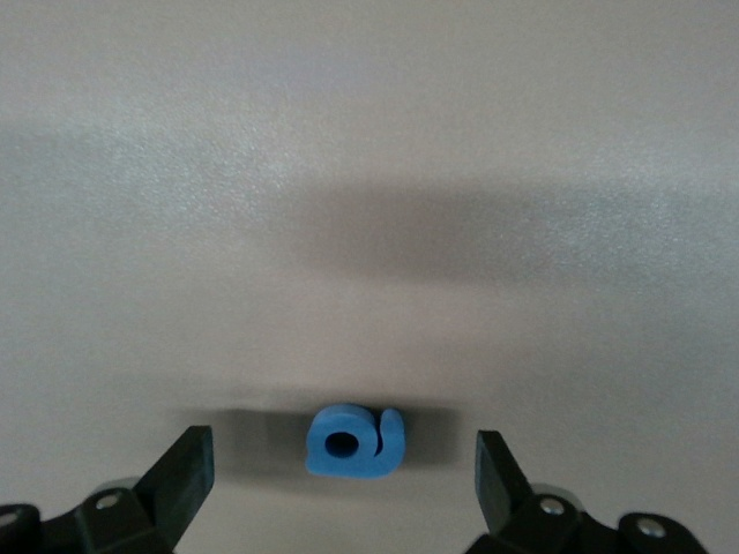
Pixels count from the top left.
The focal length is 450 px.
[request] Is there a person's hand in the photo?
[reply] No, there isn't.
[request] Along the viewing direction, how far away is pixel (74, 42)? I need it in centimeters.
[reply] About 13.8 cm.
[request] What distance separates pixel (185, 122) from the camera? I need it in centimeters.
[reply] About 14.2 cm.
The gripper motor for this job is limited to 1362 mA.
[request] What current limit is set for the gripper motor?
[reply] 1362 mA
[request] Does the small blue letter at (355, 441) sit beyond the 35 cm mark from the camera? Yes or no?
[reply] No.
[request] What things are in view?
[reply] A blue letter-like piece, two black gripper fingers and a plain surface
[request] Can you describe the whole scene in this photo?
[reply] A small blue piece with a round hole and a curled tail, shaped a bit like a letter, sits on a plain greyish-beige surface. Two black gripper fingers reach in from the bottom corners, one on each side of it. Soft shadows and faint shiny patches show on the surface.
